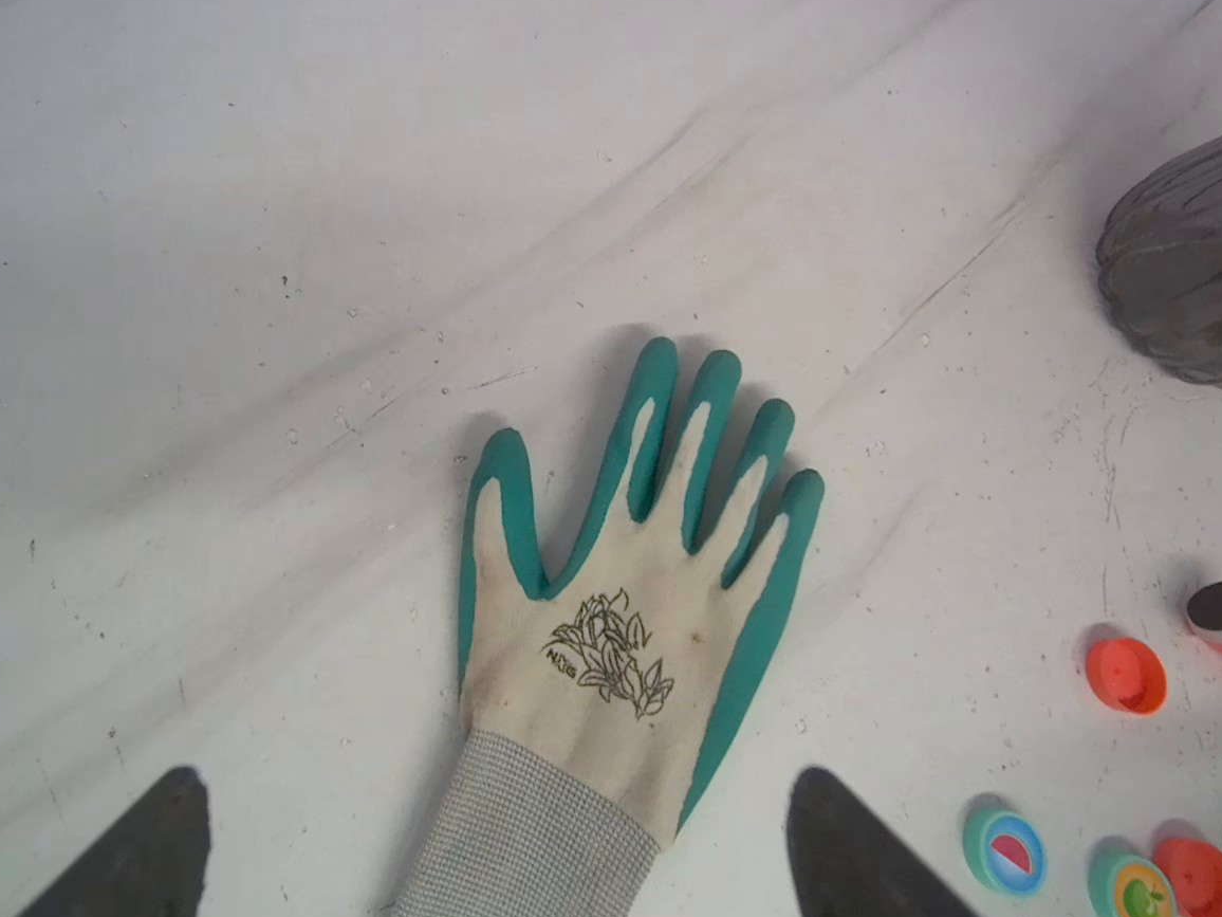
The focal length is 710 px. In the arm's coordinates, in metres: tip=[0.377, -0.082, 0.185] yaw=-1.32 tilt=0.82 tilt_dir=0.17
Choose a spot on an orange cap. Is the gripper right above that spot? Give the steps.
Orange cap: pixel (1127, 673)
Going straight down, the gripper lands at: (468, 734)
Error right in the picture ≈ 0.259 m
Error up in the picture ≈ 0.018 m
Picture right, in the arm's axes = (cos(yaw), sin(yaw)) = (cos(-1.32), sin(-1.32)) = (0.248, -0.969)
Picture up, in the arm's axes = (-sin(yaw), cos(yaw)) = (0.969, 0.248)
Move = error right × picture right + error up × picture up = 0.259 × (0.248, -0.969) + 0.018 × (0.969, 0.248) = (0.082, -0.247) m
New position = tip + move = (0.377, -0.082) + (0.082, -0.247) = (0.459, -0.329) m
Length of the move = √(0.082² + (-0.247)²) = 0.260 m
Lined up (within 0.02 m)? 0.260 ≥ 0.02, so no
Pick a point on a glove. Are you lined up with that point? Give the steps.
Glove: pixel (612, 660)
Going straight down, the gripper lands at: (468, 734)
Error right in the picture ≈ 0.051 m
Error up in the picture ≈ 0.023 m
Picture right, in the arm's axes = (cos(yaw), sin(yaw)) = (cos(-1.32), sin(-1.32)) = (0.248, -0.969)
Picture up, in the arm's axes = (-sin(yaw), cos(yaw)) = (0.969, 0.248)
Move = error right × picture right + error up × picture up = 0.051 × (0.248, -0.969) + 0.023 × (0.969, 0.248) = (0.035, -0.044) m
New position = tip + move = (0.377, -0.082) + (0.035, -0.044) = (0.412, -0.126) m
Length of the move = √(0.035² + (-0.044)²) = 0.056 m
Lined up (within 0.02 m)? 0.056 ≥ 0.02, so no
